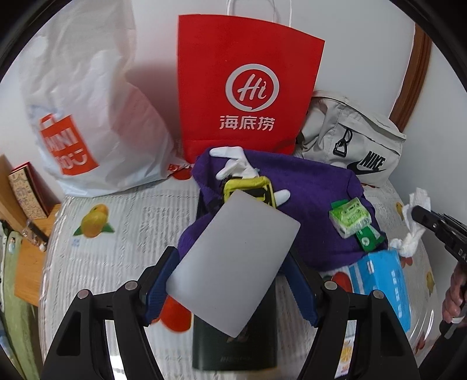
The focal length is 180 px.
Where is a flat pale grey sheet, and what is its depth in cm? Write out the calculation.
Pixel: (233, 243)
Edges: (198, 237), (271, 284)
Span in pixels = sqrt((271 - 198)^2 + (284 - 237)^2) = 87 px
Physical span: about 4.9 cm
Depth = focal length * physical span / span in pixels = 180 * 4.9 / 87 = 10.1 cm
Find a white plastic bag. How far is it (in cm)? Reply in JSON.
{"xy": [87, 117], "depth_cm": 13.5}
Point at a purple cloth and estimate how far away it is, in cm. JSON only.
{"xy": [315, 190], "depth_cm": 33.0}
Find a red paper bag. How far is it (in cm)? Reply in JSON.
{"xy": [248, 88], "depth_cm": 23.2}
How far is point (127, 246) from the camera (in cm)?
22.3
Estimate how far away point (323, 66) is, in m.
0.296
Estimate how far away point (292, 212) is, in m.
0.288
